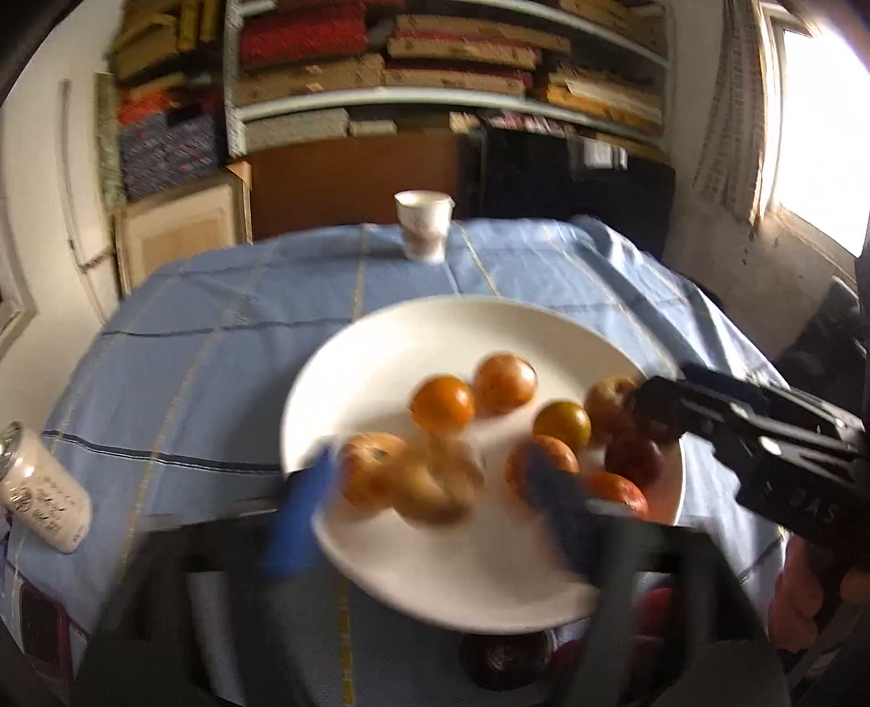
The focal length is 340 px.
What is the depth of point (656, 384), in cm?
11.7
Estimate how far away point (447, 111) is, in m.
1.053
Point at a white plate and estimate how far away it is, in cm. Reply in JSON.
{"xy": [490, 572], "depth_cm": 14.3}
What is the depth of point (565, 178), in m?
1.079
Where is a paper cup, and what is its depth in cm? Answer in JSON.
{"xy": [424, 212], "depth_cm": 39.0}
